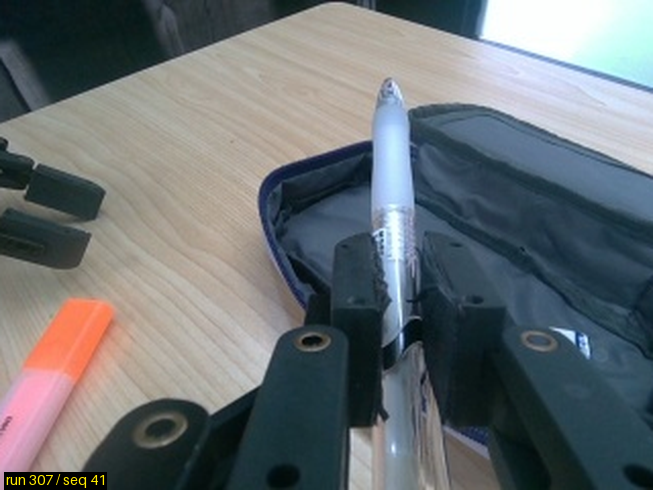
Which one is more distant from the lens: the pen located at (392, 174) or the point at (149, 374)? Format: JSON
{"answer": "point at (149, 374)"}
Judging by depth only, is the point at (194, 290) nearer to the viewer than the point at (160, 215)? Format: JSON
{"answer": true}
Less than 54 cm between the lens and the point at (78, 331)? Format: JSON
{"answer": true}
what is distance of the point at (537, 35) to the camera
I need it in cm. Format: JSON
{"answer_cm": 156.9}
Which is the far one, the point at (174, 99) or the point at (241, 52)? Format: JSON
{"answer": "point at (241, 52)"}
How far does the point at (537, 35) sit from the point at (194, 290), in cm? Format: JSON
{"answer_cm": 175.8}
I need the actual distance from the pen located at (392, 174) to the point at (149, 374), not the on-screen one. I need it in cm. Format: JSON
{"answer_cm": 16.5}
